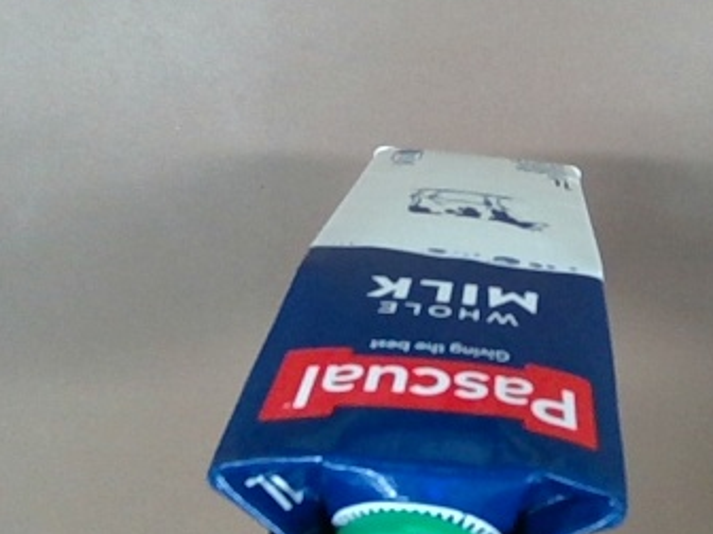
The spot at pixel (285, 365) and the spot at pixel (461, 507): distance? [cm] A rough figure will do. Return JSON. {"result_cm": 4}
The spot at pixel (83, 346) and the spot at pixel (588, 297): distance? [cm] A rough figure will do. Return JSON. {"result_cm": 40}
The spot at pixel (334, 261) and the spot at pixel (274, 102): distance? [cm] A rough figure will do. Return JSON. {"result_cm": 29}
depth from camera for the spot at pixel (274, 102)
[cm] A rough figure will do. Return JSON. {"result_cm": 46}
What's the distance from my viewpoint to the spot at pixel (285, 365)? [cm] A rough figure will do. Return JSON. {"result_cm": 15}
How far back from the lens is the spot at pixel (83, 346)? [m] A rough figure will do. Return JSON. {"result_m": 0.51}
